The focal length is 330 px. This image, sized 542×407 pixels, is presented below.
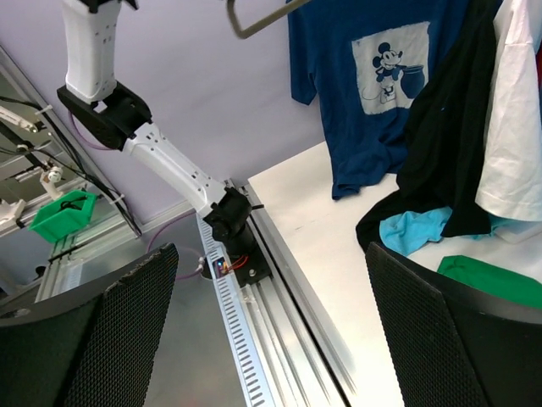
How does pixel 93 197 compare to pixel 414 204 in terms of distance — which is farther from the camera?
pixel 93 197

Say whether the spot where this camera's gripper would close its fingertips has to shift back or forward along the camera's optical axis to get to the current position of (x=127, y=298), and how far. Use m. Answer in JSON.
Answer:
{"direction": "back", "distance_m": 0.050}

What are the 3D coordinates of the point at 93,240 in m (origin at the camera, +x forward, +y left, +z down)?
(0.976, 0.536, 0.098)

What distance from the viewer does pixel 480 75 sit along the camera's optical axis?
15.32 inches

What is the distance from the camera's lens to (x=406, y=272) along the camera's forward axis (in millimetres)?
107

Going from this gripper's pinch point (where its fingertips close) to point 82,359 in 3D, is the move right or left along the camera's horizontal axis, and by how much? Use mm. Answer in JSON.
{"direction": "left", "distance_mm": 43}

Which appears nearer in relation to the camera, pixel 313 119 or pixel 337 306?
pixel 337 306

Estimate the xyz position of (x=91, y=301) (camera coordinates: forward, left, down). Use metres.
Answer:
(0.084, 0.046, 0.024)

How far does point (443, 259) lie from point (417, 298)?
1.558ft

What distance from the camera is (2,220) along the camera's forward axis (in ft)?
3.914

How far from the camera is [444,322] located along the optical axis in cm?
8.3

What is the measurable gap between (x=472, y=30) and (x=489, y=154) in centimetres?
15.5

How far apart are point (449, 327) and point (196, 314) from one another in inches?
24.39

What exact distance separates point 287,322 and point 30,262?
8.011 feet

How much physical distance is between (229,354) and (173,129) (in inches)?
22.37

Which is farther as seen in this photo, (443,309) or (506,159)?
(506,159)

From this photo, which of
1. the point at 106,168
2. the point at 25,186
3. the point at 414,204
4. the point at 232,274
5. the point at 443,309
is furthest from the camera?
the point at 25,186

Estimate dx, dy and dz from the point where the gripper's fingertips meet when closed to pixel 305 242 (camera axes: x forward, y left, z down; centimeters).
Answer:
(54.1, -6.6, 5.5)

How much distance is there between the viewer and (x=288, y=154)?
0.991 meters

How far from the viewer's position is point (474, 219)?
467 millimetres

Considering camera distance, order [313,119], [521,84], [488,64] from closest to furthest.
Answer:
[521,84], [488,64], [313,119]

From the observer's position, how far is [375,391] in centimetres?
44.3

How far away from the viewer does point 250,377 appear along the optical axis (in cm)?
51.1

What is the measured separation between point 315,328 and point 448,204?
0.990 ft

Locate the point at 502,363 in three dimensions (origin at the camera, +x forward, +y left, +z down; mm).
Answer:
(61, -43, 29)

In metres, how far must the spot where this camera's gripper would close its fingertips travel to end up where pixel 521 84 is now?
0.361

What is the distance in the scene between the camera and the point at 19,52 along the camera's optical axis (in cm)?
66.8
